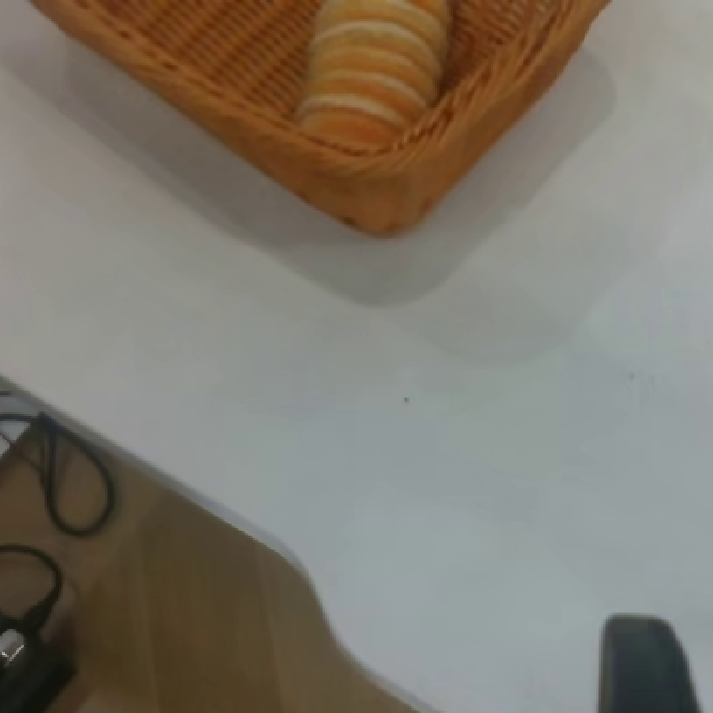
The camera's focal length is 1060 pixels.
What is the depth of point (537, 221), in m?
0.517
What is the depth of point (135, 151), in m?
0.525
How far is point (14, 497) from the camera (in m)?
1.417
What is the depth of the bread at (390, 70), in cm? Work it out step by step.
True size ≈ 6.2 cm
Opposite edges: (310, 57), (441, 79)
Size in pixels = sqrt((441 - 310)^2 + (79 - 57)^2) = 133 px
Distance from the camera = focal length * true size / size in pixels = 1060 * 6.2 / 133 = 49.4 cm
